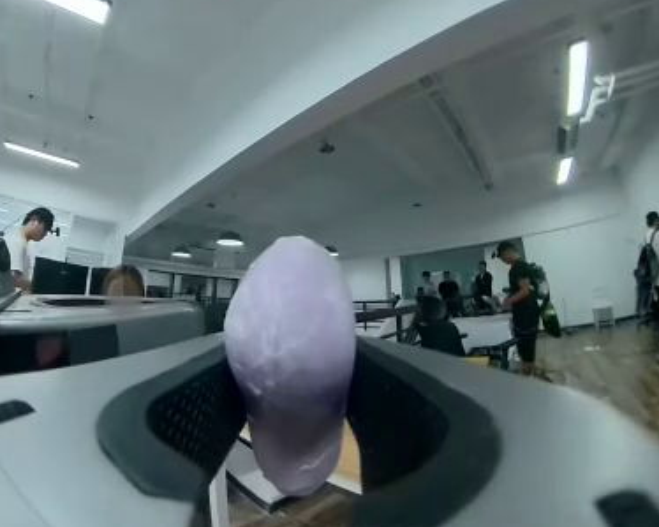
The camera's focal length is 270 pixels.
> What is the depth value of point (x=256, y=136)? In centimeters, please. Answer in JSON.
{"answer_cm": 160.6}
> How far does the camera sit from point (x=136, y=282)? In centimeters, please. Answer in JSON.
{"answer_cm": 114.1}
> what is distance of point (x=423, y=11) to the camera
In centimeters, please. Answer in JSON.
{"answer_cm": 85.1}
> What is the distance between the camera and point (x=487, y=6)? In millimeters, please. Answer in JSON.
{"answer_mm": 673}
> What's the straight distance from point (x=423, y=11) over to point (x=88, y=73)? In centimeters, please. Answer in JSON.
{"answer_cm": 384.9}
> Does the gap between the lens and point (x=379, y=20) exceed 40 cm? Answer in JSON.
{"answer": true}
